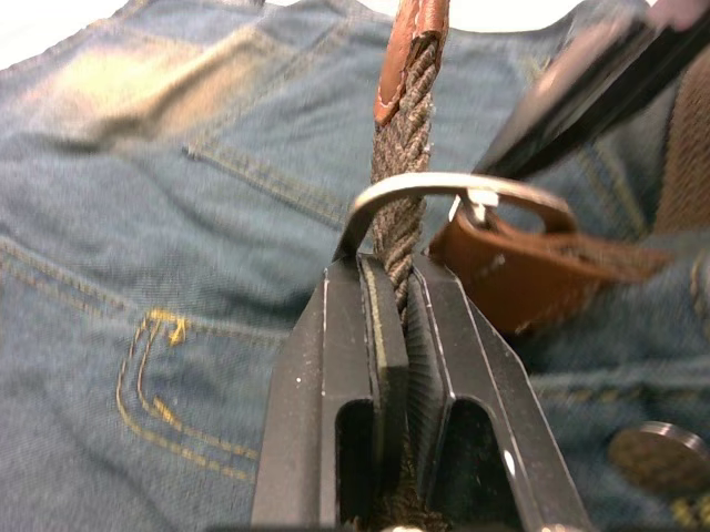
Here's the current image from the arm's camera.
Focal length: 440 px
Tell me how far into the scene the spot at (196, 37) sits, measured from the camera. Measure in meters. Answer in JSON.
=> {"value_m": 0.321}
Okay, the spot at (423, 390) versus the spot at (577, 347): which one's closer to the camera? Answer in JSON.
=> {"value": "spot at (423, 390)"}
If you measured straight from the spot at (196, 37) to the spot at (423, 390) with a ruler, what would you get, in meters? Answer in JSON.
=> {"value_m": 0.342}
